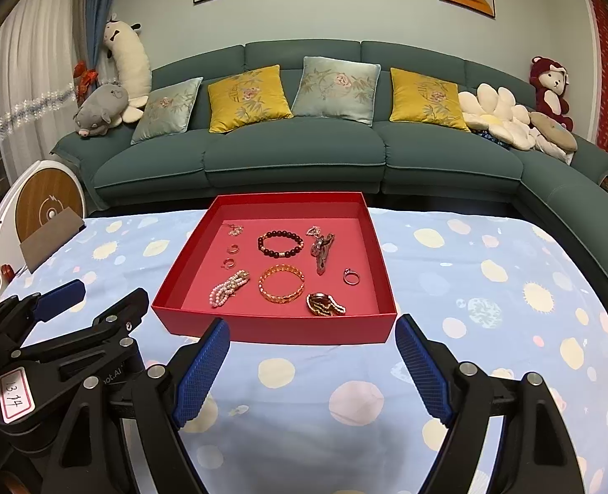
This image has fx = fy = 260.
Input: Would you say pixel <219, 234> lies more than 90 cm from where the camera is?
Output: Nope
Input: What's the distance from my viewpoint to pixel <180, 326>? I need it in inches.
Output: Pixel <180, 326> sits about 9.3 in away.
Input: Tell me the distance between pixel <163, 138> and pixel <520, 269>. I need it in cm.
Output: Around 146.5 cm, point to point.
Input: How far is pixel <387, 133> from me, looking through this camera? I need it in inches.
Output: The depth is 37.4 in.
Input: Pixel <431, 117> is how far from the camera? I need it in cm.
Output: It's 102.7 cm away.
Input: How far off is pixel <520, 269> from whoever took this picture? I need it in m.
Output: 0.296 m, roughly.
